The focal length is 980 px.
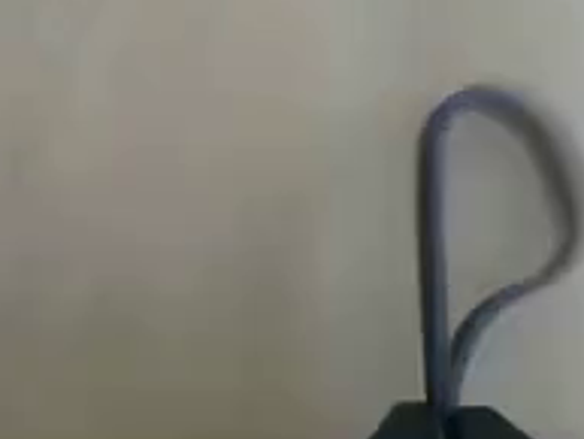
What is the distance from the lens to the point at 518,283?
12.5cm

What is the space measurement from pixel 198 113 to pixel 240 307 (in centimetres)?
2.4

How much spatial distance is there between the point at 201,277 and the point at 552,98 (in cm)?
5.3

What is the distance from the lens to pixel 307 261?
12.0cm

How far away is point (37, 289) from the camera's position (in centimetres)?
11.3

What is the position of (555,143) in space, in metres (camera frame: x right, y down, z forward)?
(0.035, -0.010, 0.130)

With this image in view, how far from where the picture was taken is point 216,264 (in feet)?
0.39

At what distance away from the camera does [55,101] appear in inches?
4.63

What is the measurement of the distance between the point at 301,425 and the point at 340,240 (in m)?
0.02

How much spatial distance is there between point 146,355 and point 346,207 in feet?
0.10

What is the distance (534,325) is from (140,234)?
0.05 metres

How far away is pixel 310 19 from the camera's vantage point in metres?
0.13

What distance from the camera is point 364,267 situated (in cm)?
12.1

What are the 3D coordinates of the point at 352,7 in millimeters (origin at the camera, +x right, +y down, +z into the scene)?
(8, -27, 128)

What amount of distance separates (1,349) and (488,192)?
6.2cm

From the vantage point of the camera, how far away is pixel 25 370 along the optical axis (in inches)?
4.37

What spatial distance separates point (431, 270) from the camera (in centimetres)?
12.3

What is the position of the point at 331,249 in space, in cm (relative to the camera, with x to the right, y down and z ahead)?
(0.5, 0.4, 12.1)
